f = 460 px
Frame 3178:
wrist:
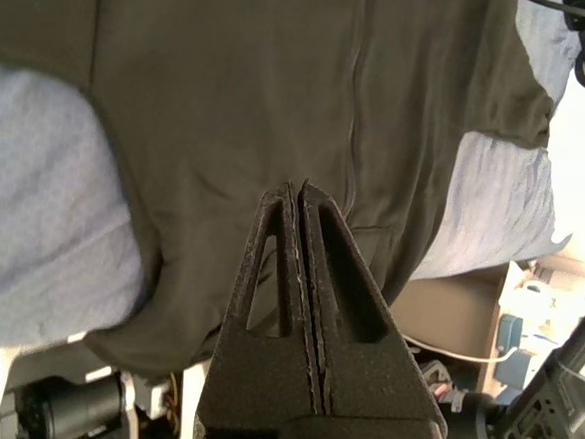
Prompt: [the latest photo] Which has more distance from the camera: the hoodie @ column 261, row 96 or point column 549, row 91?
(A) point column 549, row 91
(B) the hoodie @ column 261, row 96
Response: (A) point column 549, row 91

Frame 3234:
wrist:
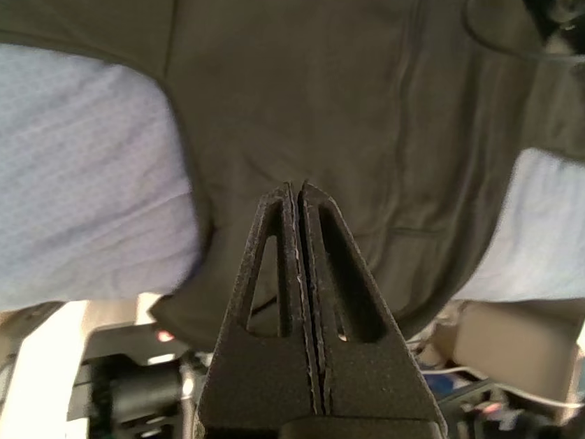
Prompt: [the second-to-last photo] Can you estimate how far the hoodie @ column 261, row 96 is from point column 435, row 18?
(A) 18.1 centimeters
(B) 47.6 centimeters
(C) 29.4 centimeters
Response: (C) 29.4 centimeters

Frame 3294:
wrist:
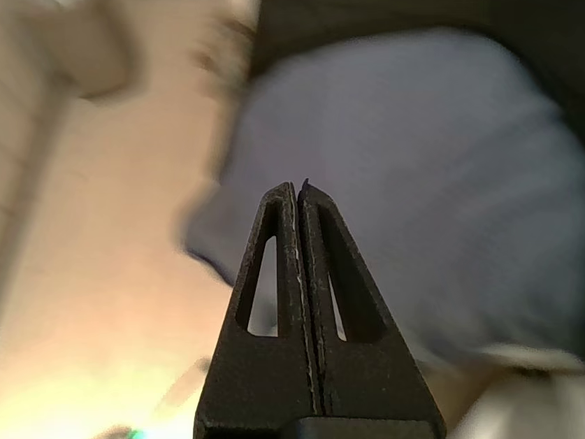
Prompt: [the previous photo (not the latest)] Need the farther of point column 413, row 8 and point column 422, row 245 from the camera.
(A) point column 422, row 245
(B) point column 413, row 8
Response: (A) point column 422, row 245

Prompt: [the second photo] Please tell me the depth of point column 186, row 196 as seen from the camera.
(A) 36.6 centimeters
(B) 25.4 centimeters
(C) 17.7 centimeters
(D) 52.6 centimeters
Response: (A) 36.6 centimeters

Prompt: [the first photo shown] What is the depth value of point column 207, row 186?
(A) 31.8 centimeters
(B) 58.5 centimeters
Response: (A) 31.8 centimeters

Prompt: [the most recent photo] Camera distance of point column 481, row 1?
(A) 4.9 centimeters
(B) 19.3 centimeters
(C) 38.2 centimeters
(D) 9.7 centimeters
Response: (C) 38.2 centimeters

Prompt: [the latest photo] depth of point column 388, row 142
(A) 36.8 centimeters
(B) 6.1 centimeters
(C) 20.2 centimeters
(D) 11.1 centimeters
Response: (A) 36.8 centimeters

